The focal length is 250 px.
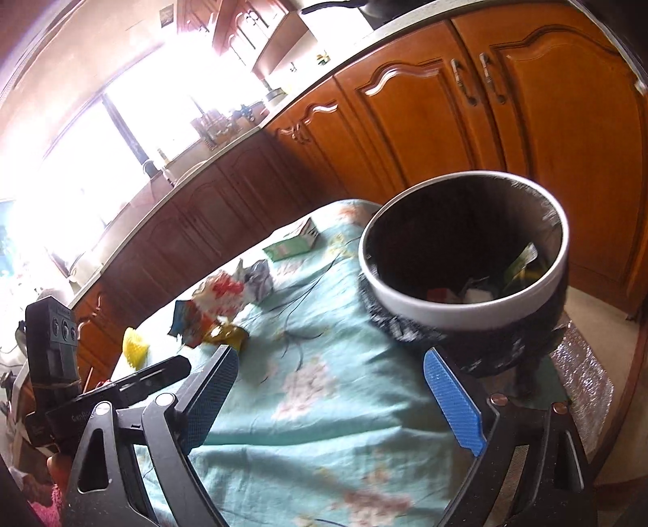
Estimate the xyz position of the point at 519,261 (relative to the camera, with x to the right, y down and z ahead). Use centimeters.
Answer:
(21.6, -1.9, 22.4)

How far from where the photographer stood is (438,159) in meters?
0.579

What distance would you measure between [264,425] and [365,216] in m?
0.335

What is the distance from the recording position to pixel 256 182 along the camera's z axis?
4.544 feet

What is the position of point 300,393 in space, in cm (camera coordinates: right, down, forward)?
(-2.3, 9.3, 18.7)

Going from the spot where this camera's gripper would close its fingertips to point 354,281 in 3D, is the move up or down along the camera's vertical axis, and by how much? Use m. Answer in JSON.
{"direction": "up", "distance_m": 0.033}

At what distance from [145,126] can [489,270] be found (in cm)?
242.9

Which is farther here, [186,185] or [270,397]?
[186,185]

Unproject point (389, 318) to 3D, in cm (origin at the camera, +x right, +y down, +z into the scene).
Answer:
(4.7, 3.1, 18.9)

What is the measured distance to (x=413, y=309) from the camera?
0.524 ft

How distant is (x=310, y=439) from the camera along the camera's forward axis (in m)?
0.150

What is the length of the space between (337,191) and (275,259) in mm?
907

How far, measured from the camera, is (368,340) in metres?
0.193

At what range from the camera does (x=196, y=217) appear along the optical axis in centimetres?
130.1

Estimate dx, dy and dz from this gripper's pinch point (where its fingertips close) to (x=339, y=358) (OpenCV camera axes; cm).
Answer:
(0.7, 2.8, 6.5)

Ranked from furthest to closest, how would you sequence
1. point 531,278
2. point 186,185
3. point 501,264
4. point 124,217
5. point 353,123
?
1. point 124,217
2. point 186,185
3. point 353,123
4. point 501,264
5. point 531,278

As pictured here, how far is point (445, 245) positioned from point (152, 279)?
1.598 m

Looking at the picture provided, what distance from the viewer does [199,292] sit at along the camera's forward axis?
0.829 ft

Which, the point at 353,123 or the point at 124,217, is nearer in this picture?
the point at 353,123

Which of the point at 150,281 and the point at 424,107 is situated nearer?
the point at 424,107

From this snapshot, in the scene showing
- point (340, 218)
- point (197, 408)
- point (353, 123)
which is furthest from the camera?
point (353, 123)

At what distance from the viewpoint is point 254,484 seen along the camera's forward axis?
13.7 cm

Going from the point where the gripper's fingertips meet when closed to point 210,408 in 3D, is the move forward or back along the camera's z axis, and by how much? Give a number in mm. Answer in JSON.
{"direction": "back", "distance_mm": 49}

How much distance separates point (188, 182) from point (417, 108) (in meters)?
1.264

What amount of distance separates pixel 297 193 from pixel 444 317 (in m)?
1.510

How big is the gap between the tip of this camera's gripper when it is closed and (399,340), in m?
0.067

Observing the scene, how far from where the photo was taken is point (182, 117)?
58.83 inches
